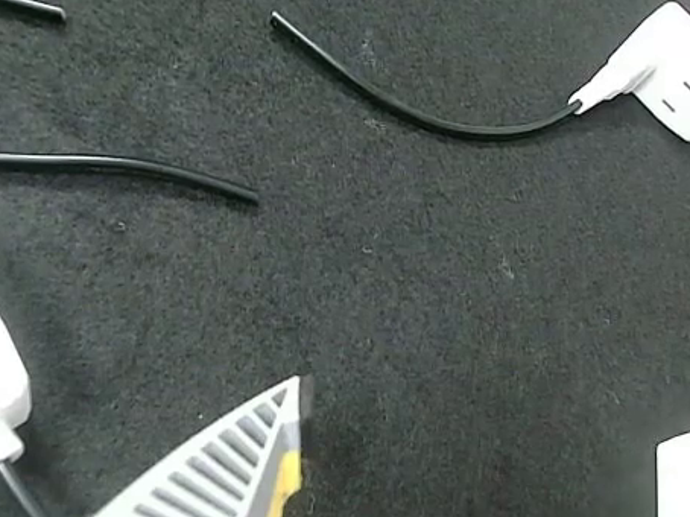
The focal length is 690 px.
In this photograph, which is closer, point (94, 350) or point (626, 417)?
point (94, 350)

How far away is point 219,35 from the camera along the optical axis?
218mm

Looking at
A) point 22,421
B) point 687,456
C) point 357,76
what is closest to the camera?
point 22,421

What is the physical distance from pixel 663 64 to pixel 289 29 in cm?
14.7

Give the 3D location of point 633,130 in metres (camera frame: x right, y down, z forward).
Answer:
(0.113, -0.050, 0.273)

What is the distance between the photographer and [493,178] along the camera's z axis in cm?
23.5

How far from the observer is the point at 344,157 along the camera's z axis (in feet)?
0.704

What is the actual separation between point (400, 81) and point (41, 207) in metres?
0.124

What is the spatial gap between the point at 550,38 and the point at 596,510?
0.180m

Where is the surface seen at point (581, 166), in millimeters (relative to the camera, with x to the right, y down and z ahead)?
(86, -33, 254)

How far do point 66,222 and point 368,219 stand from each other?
84mm

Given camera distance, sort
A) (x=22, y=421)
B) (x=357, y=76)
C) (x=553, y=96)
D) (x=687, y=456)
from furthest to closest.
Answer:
(x=553, y=96), (x=357, y=76), (x=687, y=456), (x=22, y=421)

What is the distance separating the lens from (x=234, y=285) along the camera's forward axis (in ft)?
0.598

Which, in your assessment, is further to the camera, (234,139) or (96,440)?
(234,139)

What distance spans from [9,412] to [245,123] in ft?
0.350

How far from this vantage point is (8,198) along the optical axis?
17.1 cm

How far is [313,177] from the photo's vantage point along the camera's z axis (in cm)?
20.7

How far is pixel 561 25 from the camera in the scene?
285mm

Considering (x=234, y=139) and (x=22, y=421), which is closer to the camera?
(x=22, y=421)

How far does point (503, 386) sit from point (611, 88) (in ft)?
0.432

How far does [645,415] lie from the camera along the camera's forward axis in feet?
0.704

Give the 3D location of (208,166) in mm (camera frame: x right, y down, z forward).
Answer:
(-38, -26, 195)

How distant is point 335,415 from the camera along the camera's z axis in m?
0.177
